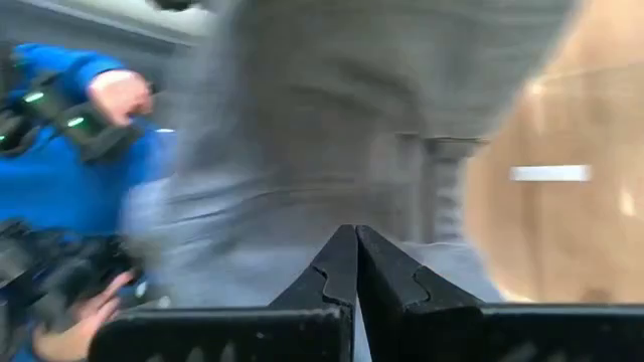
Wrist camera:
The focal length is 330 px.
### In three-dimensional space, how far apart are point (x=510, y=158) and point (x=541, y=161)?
1.9 centimeters.

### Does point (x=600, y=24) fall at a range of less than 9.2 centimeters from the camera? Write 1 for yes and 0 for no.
0

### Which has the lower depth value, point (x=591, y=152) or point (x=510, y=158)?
Point (x=591, y=152).

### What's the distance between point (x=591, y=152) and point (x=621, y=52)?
5.5 centimeters.

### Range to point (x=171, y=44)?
193.8 centimeters.

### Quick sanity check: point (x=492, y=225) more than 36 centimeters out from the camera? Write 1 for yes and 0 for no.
0

